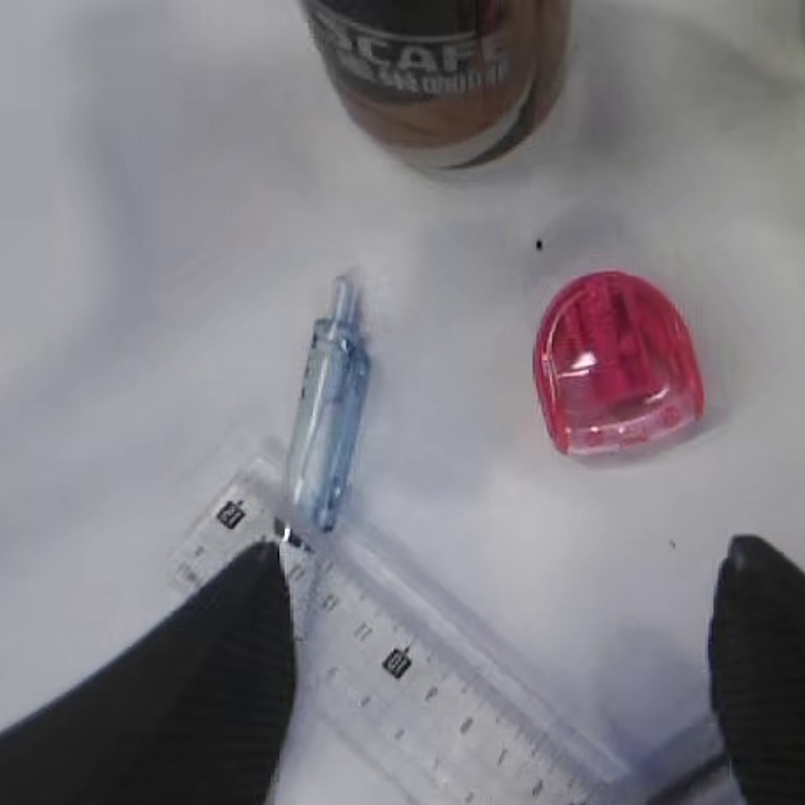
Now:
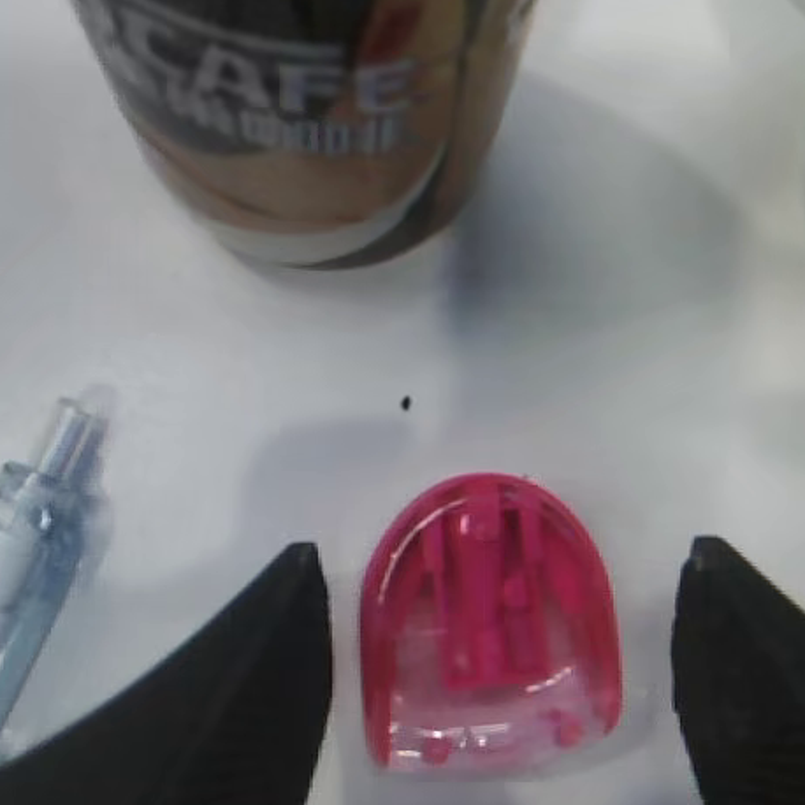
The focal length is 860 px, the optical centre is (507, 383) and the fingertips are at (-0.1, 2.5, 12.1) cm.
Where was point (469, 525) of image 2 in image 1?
[592, 306]
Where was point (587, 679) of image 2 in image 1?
[679, 387]
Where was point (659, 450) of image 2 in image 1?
[712, 238]
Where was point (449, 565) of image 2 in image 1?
[583, 332]
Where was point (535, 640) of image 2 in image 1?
[644, 370]
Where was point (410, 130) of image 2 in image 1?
[513, 65]
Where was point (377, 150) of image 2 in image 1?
[497, 81]
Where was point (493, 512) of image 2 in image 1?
[605, 297]
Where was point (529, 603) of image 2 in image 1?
[638, 349]
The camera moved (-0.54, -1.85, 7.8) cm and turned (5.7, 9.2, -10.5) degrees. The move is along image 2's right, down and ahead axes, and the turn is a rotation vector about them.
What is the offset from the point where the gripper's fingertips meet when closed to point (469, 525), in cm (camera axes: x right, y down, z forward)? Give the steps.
In image 1: (592, 306)
Lens distortion: small
Without the rotation = (592, 306) rotated by (-5.7, -9.2, 10.5) degrees = (459, 396)
Shift in y = 396 − 525 = -129 px
Pixels from centre = 396 − 383 = 13 px
Depth = (focal length × move down − pixels from centre × move ahead) ÷ shift = (860 × (-1.85) − 13 × 7.8) ÷ (-129) = (-1591 − 101.4) ÷ (-129) = -1692.4 ÷ (-129) = 13.1 cm
Right of the camera = (x − centre x) × depth ÷ focal length = (469 − 507) × 13.1 ÷ 860 = -0.6 cm
Down from the camera = (y − centre y) × depth ÷ focal length = (525 − 383) × 13.1 ÷ 860 = 2.2 cm
From the fingertips = (right, down, depth) − fingertips = (-0.6, 2.2, 13.1) − (-0.1, 2.5, 12.1) = (-0.5, -0.3, 1.0) cm
Between the fingers? maybe
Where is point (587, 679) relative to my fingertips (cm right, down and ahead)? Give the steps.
In image 1: (679, 387)
Lens distortion: small
Without the rotation = (679, 387) rotated by (-5.7, -9.2, 10.5) degrees = (529, 490)
Shift in y = 490 − 679 = -189 px
Pixels from centre = 490 − 383 = 107 px
Depth = (focal length × move down − pixels from centre × move ahead) ÷ shift = (860 × (-1.85) − 107 × 7.8) ÷ (-189) = (-1591 − 834.6) ÷ (-189) = -2425.6 ÷ (-189) = 12.8 cm
Right of the camera = (x − centre x) × depth ÷ focal length = (587 − 507) × 12.8 ÷ 860 = 1.2 cm
Down from the camera = (y − centre y) × depth ÷ focal length = (679 − 383) × 12.8 ÷ 860 = 4.4 cm
From the fingertips = (right, down, depth) − fingertips = (1.2, 4.4, 12.8) − (-0.1, 2.5, 12.1) = (1.3, 1.9, 0.7) cm
Between the fingers? no
